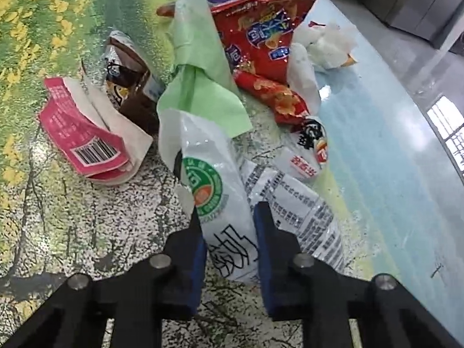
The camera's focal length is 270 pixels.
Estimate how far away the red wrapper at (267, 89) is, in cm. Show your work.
True size ≈ 5.3 cm
Opposite edges: (248, 72), (302, 121)
Apparent size = sqrt((302 - 248)^2 + (121 - 72)^2) = 73 px
Distance from the camera = focal length * true size / apparent size = 270 * 5.3 / 73 = 19.6 cm
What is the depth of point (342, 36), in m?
0.236
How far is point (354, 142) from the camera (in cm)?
21.3
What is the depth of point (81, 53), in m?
0.191
